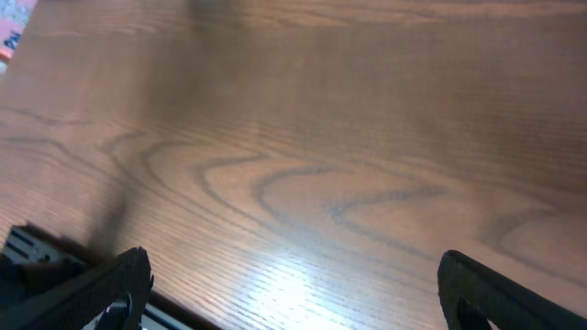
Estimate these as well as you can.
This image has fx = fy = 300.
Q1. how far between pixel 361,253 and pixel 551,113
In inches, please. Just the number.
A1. 8.1

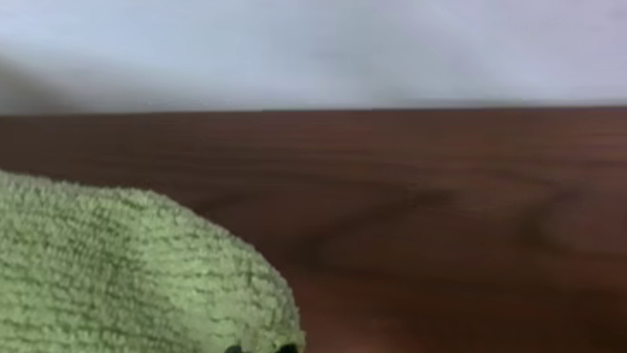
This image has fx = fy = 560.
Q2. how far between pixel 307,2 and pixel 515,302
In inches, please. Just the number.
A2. 8.2

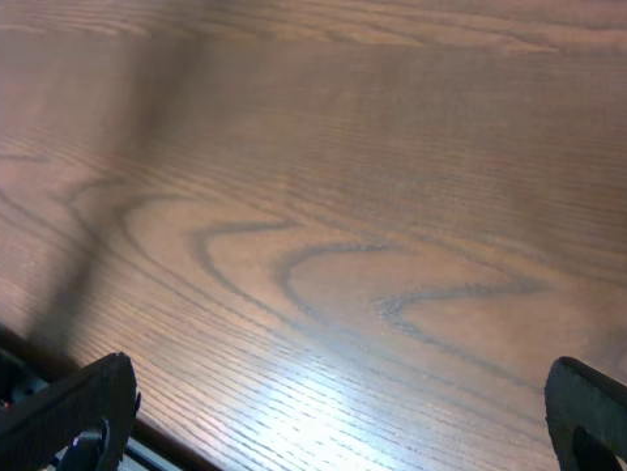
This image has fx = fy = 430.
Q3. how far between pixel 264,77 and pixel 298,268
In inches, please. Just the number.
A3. 7.9

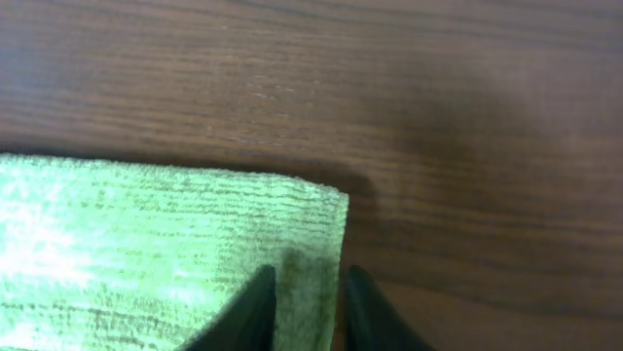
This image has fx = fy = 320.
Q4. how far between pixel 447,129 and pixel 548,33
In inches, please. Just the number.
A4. 3.7

